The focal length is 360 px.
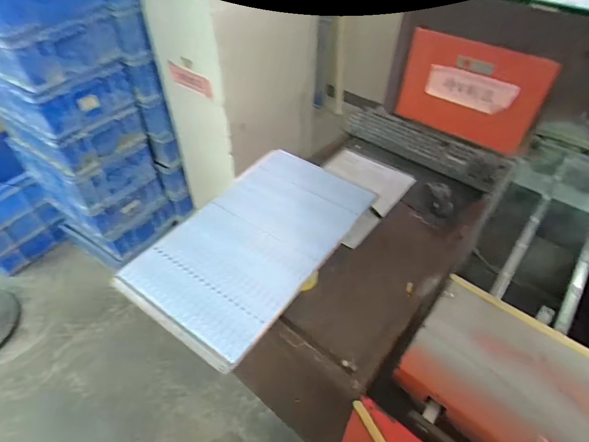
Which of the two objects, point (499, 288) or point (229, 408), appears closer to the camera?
point (499, 288)

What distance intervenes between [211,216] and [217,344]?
26.9 cm

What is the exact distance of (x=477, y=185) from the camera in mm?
857

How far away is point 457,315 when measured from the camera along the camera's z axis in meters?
0.56

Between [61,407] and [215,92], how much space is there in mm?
1255

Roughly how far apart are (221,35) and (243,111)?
342mm

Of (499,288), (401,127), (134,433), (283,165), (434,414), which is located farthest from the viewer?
(134,433)

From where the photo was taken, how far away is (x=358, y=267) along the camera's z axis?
0.75m

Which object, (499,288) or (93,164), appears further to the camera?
(93,164)

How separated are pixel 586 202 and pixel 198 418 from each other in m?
1.39

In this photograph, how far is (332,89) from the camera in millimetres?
2665

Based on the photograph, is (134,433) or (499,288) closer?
(499,288)

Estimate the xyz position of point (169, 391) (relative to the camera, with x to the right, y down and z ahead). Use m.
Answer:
(-0.469, 0.640, 1.352)

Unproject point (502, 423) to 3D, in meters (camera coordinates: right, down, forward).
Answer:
(0.287, 0.279, 0.499)

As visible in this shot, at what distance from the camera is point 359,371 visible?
55.9 centimetres

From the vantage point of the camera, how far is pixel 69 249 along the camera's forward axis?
1.90 meters

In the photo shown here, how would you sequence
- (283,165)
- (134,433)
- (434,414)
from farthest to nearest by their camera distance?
(134,433)
(283,165)
(434,414)

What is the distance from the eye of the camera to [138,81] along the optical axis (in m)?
1.33

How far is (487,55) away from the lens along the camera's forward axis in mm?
811

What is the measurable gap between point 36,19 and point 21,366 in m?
1.28

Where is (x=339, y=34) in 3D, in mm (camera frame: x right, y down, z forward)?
(312, -1281, 2487)

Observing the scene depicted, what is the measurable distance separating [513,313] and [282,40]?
1.42 m

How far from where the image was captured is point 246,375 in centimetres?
105.9
